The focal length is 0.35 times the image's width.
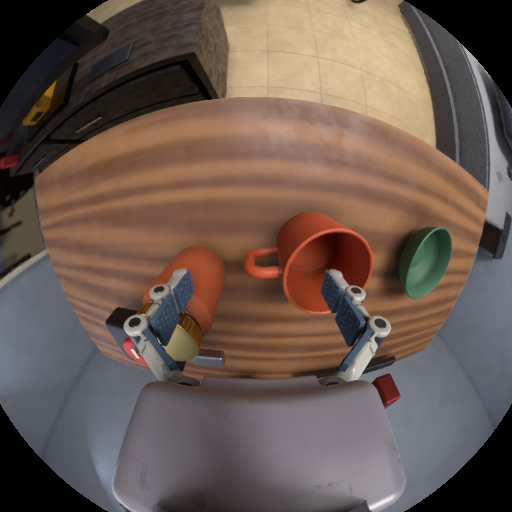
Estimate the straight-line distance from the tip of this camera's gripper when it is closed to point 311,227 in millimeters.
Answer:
66

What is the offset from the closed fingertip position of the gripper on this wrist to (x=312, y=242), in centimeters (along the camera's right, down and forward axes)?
(7.1, -3.8, 8.2)

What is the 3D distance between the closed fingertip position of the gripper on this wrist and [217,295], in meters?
0.07

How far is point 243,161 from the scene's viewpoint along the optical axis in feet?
0.61

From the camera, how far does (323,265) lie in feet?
0.77

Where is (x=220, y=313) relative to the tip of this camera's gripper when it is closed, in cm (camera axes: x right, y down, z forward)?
(-6.0, 7.5, 14.1)

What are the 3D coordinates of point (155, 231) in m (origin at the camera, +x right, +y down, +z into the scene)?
(-0.141, -0.034, 0.221)

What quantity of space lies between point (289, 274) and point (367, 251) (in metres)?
0.10

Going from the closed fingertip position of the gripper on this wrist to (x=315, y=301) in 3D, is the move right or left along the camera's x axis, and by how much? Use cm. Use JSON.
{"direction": "right", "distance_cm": 6.3}

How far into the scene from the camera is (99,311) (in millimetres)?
299

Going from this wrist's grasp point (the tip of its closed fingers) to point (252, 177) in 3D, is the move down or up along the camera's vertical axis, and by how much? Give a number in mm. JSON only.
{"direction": "up", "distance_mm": 112}

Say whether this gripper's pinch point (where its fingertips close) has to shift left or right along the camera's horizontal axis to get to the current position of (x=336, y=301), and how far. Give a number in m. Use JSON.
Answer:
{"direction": "right", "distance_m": 0.055}

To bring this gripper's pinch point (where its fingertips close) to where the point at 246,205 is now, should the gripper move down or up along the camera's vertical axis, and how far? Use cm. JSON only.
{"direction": "up", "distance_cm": 8.1}

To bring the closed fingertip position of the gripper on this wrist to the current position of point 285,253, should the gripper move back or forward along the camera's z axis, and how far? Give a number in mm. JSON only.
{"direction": "forward", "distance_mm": 20}

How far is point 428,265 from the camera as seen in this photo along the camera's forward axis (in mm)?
224

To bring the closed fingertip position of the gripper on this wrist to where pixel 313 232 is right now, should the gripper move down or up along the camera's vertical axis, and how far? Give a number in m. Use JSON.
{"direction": "up", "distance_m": 0.039}

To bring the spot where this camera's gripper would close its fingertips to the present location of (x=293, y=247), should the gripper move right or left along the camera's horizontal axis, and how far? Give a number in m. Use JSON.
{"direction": "right", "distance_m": 0.030}

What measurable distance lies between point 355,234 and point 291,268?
0.380 ft

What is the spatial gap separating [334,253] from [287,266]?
11.6 centimetres

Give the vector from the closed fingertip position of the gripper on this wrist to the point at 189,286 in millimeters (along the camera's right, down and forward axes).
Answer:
(-53, 3, -8)
